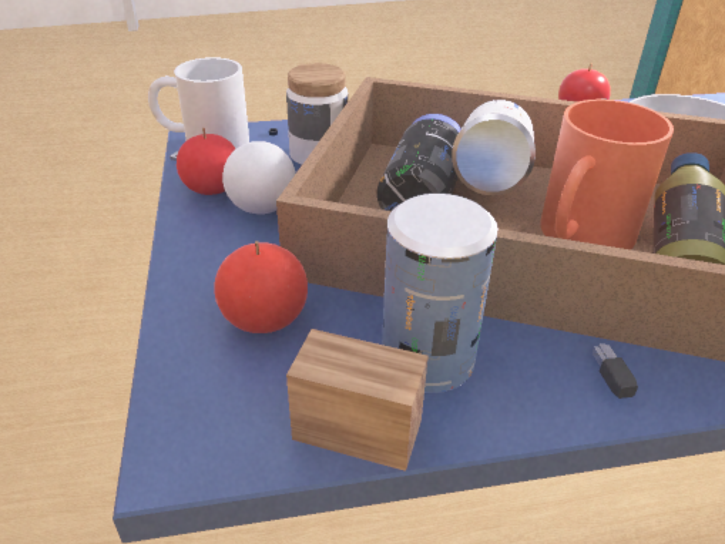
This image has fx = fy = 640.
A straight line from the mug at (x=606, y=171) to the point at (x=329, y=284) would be 237mm long.
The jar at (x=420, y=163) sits 547mm from the camera.
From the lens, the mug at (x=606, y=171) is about 503mm away.
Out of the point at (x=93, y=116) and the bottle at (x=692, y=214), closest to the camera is the bottle at (x=692, y=214).
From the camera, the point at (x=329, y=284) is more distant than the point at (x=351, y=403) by 155mm.
